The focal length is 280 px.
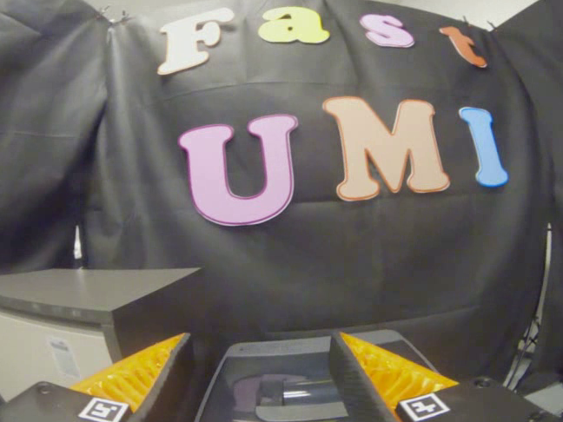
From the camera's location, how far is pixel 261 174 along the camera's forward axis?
0.654 meters

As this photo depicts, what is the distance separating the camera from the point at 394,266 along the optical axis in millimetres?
627

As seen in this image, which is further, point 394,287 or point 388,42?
point 388,42

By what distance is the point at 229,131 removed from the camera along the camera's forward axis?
2.175 feet

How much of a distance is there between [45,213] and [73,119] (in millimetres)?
327

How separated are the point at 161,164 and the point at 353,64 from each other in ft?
2.036

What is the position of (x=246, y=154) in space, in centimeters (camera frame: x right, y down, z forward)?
(-8.2, -15.5, 66.0)

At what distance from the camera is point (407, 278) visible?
623mm

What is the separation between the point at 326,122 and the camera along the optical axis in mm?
666

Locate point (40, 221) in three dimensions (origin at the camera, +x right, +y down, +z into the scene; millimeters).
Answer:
(-613, 21, 534)

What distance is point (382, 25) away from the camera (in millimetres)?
748

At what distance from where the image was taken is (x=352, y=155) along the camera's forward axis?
0.655 meters

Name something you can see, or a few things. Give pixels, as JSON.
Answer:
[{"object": "thin stand", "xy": [540, 310]}]

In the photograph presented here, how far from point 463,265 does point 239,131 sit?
69.6 cm

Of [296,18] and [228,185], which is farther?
[296,18]

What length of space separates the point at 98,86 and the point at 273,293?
893 mm

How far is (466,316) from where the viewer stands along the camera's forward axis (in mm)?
610
